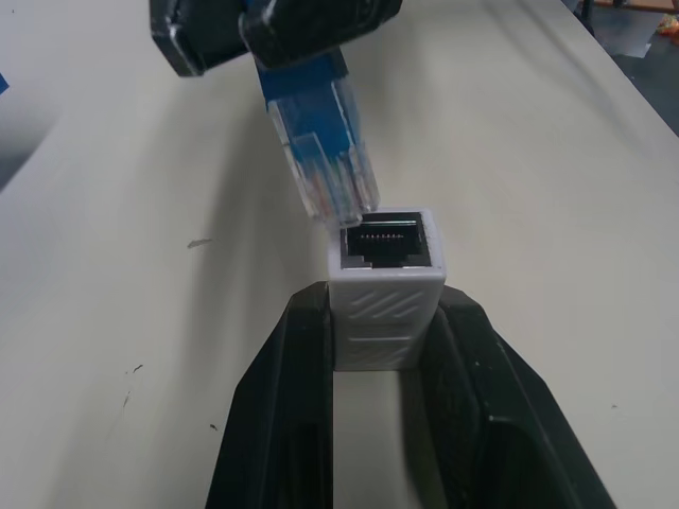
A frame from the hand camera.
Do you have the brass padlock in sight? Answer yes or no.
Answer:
No.
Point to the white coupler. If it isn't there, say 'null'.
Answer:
(384, 277)
